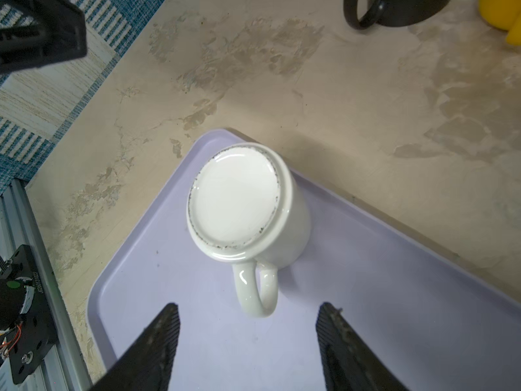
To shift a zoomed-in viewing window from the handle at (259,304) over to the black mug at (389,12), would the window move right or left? Right.
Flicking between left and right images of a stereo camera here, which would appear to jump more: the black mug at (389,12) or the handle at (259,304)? The handle.
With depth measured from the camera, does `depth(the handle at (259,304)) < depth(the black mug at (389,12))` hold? Yes.
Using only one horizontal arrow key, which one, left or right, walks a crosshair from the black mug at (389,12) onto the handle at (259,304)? Left.
